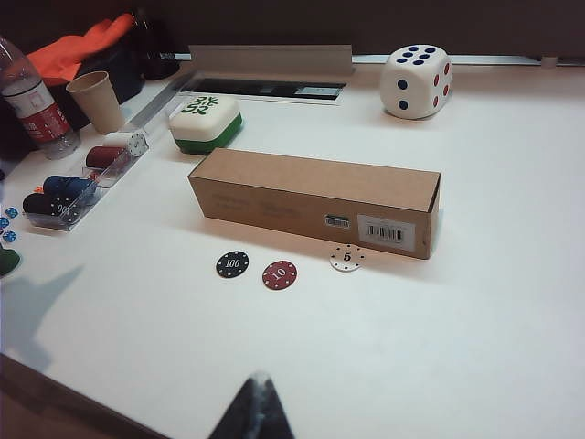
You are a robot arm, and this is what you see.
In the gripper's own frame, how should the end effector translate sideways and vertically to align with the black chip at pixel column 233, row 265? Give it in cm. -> 7.2 cm to the left / 21.6 cm down
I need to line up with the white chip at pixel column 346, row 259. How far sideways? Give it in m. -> 0.056 m to the right
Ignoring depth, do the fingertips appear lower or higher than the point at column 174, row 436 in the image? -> higher
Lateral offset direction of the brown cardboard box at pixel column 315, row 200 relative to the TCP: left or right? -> right
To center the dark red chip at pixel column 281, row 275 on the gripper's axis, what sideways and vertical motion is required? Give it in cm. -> 1.6 cm to the left / 21.0 cm down
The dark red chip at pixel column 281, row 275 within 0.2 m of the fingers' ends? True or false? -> false
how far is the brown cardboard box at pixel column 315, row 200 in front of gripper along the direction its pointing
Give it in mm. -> 330 mm
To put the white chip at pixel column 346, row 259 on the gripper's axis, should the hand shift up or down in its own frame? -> down
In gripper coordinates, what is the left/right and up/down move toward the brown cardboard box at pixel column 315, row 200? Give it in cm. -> 2.1 cm to the right / 13.6 cm down
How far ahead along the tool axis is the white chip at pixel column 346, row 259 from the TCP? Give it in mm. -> 304 mm
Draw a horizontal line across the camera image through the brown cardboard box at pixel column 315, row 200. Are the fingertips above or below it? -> below
